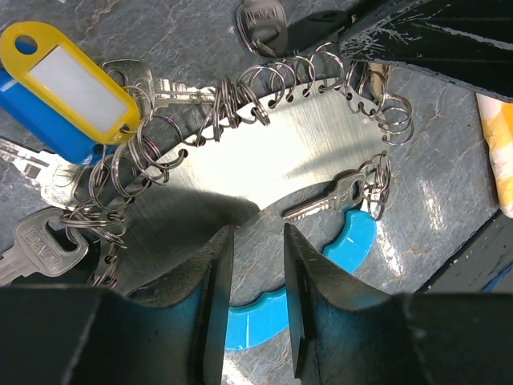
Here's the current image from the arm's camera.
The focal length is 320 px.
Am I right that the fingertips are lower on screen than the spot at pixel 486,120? yes
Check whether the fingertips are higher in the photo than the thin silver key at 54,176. no
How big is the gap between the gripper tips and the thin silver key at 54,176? 8.7 cm
